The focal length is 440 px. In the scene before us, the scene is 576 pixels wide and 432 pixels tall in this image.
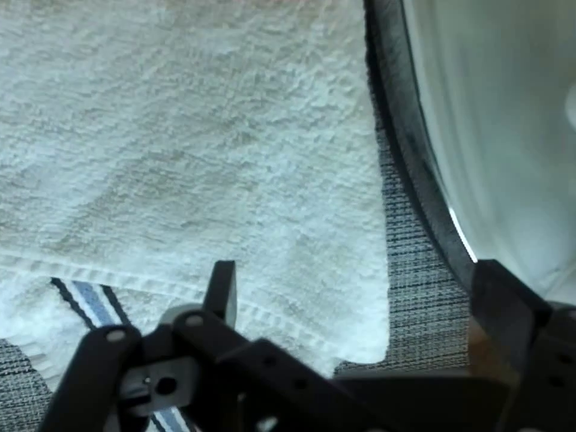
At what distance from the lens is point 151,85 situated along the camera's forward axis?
5.45 inches

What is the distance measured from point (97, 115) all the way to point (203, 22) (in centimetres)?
4.5

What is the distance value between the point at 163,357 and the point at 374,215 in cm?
9.1

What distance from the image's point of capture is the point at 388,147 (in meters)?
0.188

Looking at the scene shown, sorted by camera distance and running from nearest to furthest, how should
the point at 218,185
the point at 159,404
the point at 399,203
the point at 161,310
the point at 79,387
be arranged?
the point at 79,387, the point at 159,404, the point at 218,185, the point at 161,310, the point at 399,203

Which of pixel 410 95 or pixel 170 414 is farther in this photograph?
pixel 170 414

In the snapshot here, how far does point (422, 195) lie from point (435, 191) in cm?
1.2

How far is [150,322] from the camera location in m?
0.177

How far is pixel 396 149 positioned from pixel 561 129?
5.9cm

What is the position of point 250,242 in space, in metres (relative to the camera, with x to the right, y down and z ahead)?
(-0.014, 0.010, 0.166)

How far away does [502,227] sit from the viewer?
0.162 meters

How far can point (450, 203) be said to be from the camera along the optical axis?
16.6 centimetres

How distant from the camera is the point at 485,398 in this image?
0.089m

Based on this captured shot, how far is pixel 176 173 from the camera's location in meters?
0.152

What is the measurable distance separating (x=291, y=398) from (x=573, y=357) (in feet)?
0.198

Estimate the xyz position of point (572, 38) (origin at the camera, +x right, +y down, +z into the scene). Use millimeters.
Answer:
(81, -51, 130)

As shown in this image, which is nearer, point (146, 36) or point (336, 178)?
point (146, 36)

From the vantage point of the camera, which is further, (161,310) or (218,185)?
(161,310)

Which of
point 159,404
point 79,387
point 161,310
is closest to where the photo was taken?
point 79,387

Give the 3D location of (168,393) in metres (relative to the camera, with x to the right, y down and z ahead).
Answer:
(-0.031, 0.046, 0.113)

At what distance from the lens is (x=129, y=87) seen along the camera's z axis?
13.8cm

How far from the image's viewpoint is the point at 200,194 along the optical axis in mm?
157

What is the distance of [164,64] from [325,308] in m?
0.108
